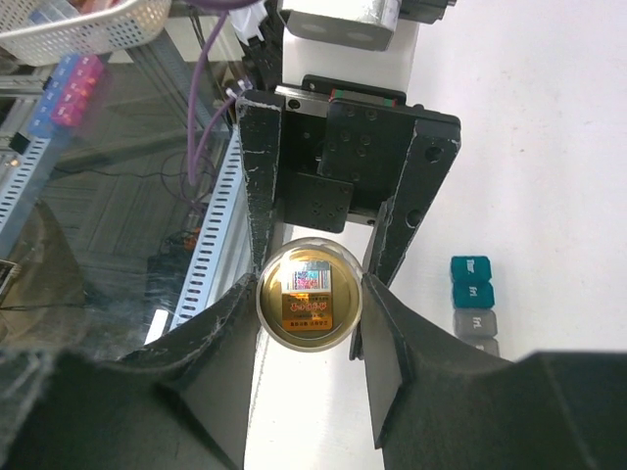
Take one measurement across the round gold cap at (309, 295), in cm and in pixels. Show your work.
True size ~ 4.1 cm
Edge pixels: (309, 238), (309, 351)
Size in pixels = 351 - 238 = 113 px
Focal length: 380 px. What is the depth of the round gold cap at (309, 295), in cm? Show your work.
Depth = focal length * true size / size in pixels = 380 * 4.1 / 113 = 13.8 cm
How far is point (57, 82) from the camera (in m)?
0.663
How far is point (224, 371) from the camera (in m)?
0.085
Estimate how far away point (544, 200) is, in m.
0.444
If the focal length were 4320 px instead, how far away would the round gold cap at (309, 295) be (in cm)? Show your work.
Depth = focal length * true size / size in pixels = 4320 * 4.1 / 113 = 156.7 cm
